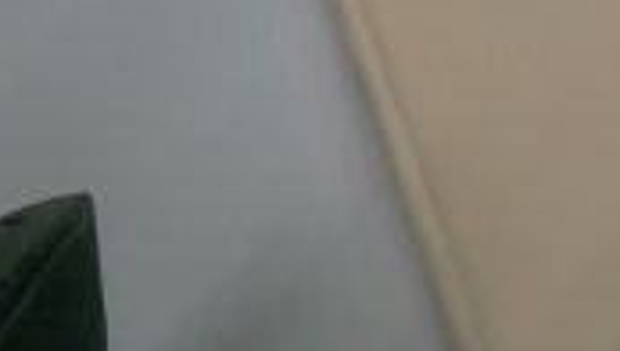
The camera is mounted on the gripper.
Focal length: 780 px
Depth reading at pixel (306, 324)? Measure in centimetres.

Around 14.2 centimetres.

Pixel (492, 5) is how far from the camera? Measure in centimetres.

Maybe 17.0 centimetres.

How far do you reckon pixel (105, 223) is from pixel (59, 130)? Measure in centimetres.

Roughly 2.2 centimetres.

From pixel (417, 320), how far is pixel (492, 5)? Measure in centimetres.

Just about 7.2 centimetres.

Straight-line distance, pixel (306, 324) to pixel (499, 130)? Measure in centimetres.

About 5.6 centimetres.

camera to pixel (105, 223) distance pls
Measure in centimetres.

Its depth is about 14.7 centimetres.

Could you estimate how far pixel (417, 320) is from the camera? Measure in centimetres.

14.4 centimetres from the camera.

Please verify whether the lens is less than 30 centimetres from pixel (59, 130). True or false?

True.

